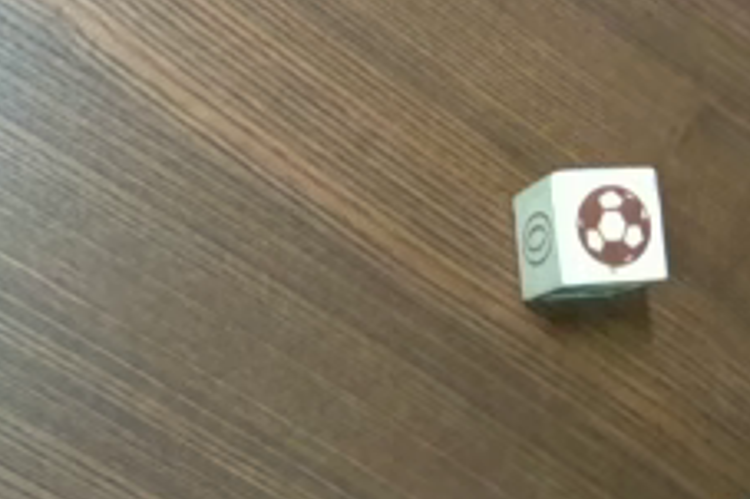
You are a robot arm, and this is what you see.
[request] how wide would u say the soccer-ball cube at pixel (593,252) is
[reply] 1.4 in.
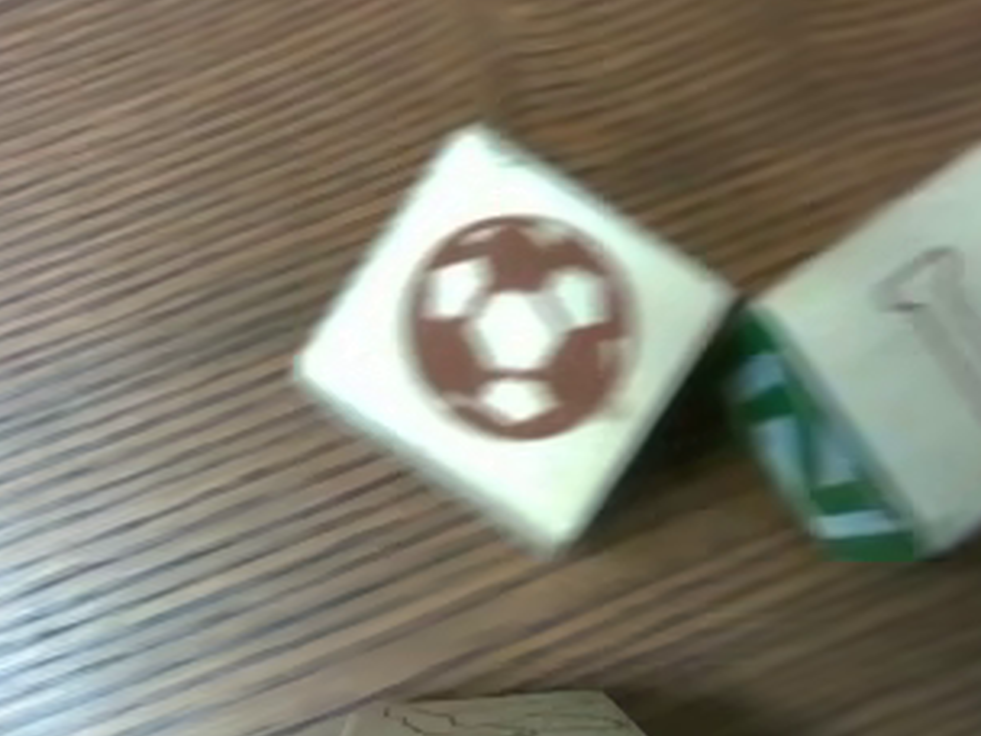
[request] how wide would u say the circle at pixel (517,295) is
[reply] 0.8 in.
